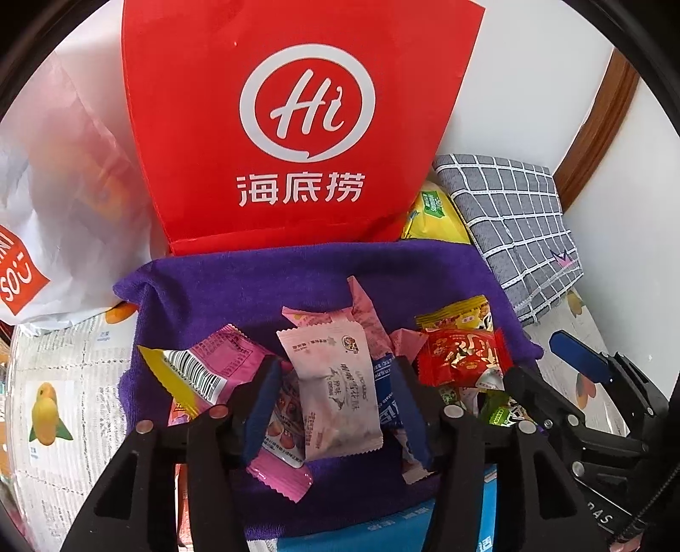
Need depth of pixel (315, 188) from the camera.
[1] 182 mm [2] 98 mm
[1]
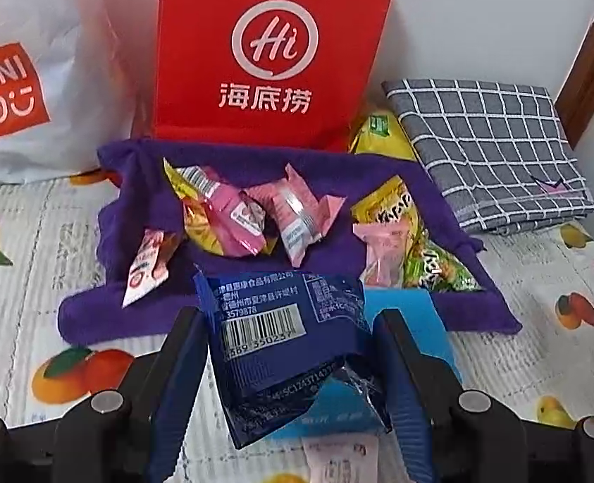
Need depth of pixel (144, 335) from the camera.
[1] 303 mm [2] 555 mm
[1]
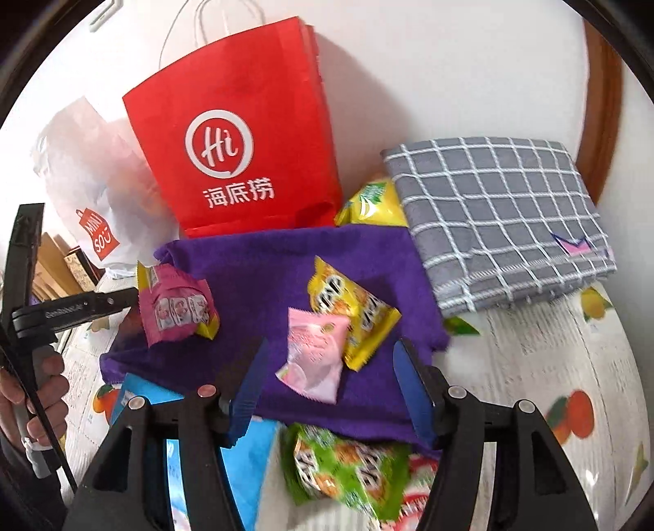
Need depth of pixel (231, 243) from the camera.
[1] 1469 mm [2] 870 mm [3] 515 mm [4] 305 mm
[4]
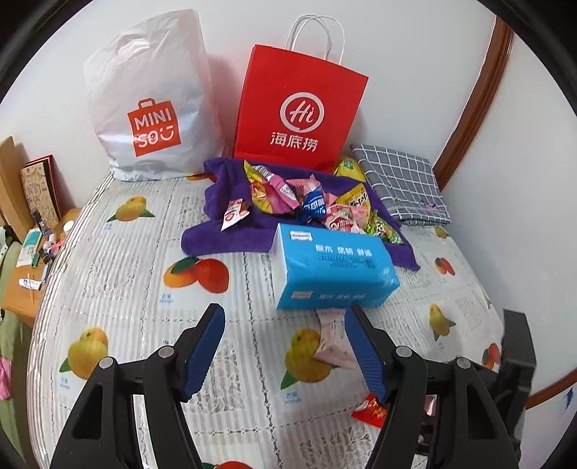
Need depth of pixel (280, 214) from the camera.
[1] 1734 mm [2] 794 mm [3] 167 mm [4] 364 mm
[4]
